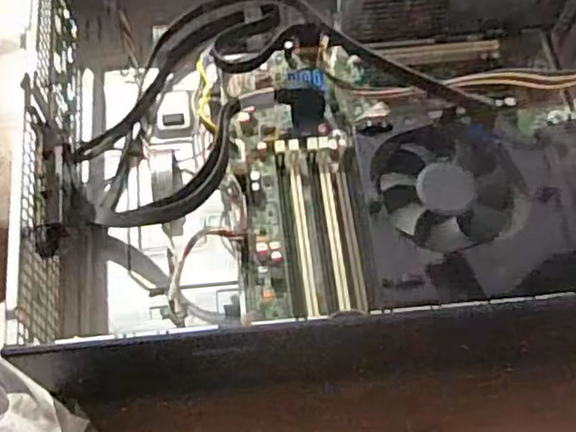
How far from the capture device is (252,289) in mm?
406

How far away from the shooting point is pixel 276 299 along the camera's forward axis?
1.322 feet

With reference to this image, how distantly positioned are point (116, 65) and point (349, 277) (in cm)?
24.4

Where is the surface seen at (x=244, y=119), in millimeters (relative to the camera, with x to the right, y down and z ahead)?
(-32, -65, 460)

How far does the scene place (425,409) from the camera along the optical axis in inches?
14.72

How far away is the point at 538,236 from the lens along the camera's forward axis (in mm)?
364

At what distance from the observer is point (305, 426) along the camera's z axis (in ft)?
1.24

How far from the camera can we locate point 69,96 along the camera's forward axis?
1.574 ft

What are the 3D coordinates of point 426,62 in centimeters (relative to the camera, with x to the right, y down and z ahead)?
(9.7, -10.5, 48.5)

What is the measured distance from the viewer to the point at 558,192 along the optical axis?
0.37 metres

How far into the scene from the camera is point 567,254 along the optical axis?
14.01 inches

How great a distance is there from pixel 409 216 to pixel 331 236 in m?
0.07

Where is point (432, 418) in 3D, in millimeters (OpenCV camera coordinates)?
(85, 121, 372)

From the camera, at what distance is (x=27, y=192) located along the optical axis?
0.37 meters
